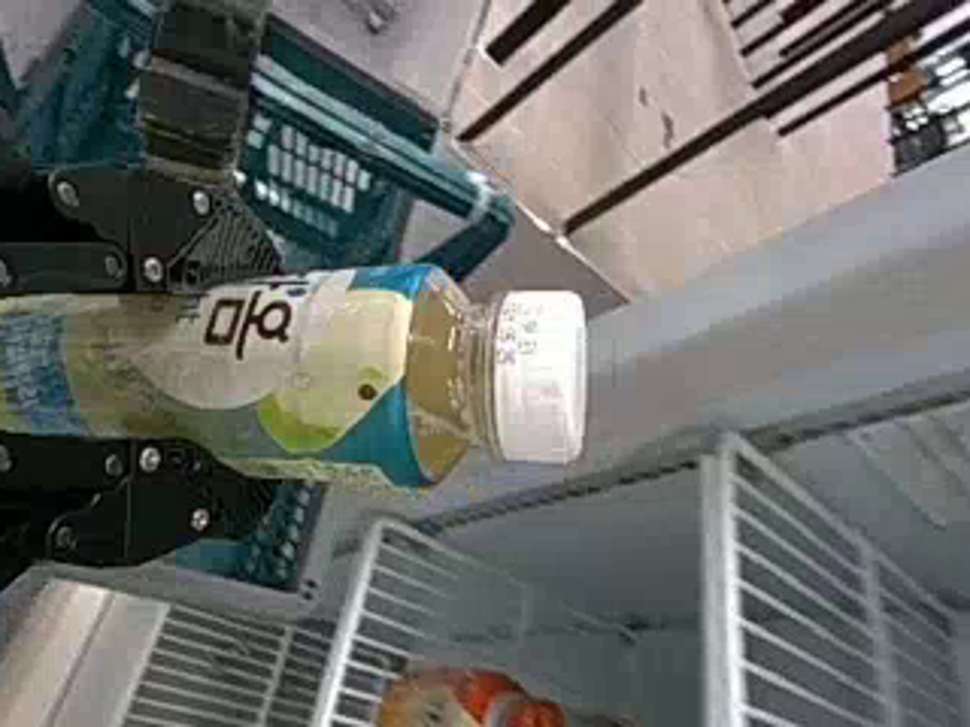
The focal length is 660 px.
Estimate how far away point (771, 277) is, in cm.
27.0
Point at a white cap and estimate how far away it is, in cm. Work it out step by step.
Position in the image: (538, 349)
Endpoints: (541, 292), (541, 461)
Apparent size = 461 - 292 = 169 px
True size ≈ 3.8 cm
Distance from the camera = focal length * true size / apparent size = 660 * 3.8 / 169 = 14.8 cm
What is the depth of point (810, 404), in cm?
30.8
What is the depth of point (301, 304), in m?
0.15
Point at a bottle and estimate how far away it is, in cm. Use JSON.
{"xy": [337, 377], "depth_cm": 13.7}
